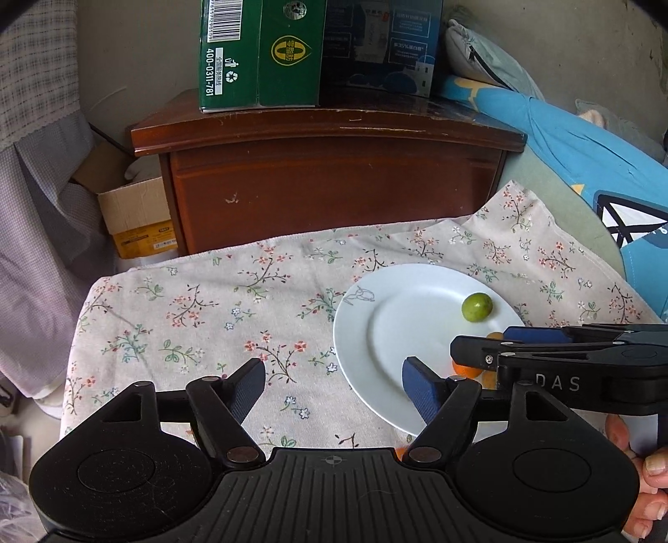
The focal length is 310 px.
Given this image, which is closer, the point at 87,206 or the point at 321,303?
the point at 321,303

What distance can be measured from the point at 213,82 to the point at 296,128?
94 millimetres

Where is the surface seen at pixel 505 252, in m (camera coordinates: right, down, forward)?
(0.250, -0.052, 0.406)

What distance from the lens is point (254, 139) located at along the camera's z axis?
10.56 inches

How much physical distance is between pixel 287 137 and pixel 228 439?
0.292 m

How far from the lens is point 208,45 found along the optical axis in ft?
0.649

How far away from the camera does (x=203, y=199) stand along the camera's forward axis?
30.7 centimetres

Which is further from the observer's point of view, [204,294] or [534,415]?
[204,294]

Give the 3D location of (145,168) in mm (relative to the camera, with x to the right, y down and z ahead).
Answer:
(-367, -231, 489)

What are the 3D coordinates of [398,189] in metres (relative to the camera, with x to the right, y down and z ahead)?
(0.081, -0.125, 0.377)

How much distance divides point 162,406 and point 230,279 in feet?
0.827

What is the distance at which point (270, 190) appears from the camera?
0.326m

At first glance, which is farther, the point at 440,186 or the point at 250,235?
the point at 440,186

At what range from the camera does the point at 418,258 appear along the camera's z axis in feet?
1.193

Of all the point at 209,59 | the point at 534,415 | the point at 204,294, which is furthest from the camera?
the point at 204,294

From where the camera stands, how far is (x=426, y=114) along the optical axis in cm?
31.0

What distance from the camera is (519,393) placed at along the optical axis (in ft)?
0.266

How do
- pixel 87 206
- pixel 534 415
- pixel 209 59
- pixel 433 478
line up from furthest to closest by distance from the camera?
pixel 87 206 > pixel 209 59 > pixel 534 415 > pixel 433 478

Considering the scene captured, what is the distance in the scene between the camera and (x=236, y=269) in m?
0.337

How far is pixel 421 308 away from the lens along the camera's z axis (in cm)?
31.3

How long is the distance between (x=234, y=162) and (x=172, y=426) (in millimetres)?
254

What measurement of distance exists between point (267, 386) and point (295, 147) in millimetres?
234

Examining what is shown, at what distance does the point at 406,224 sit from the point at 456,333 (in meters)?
0.182
